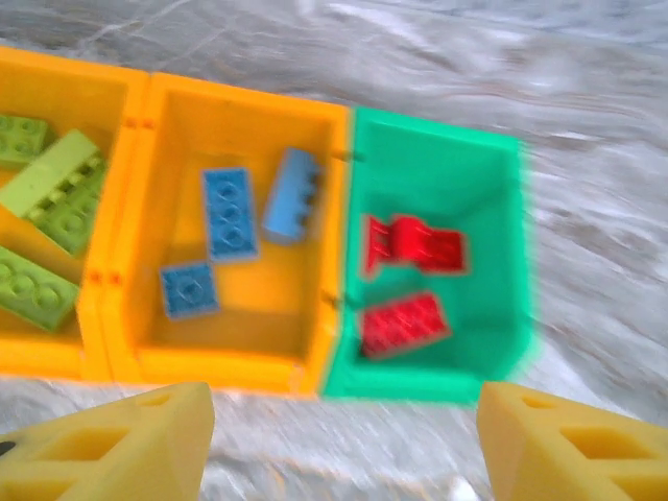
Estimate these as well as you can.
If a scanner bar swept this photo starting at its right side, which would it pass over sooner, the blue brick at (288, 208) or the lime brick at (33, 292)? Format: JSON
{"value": "the blue brick"}
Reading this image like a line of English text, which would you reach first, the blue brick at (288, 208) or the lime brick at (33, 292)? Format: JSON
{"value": "the lime brick"}
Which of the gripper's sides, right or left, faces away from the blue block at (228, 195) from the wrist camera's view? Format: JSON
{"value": "right"}
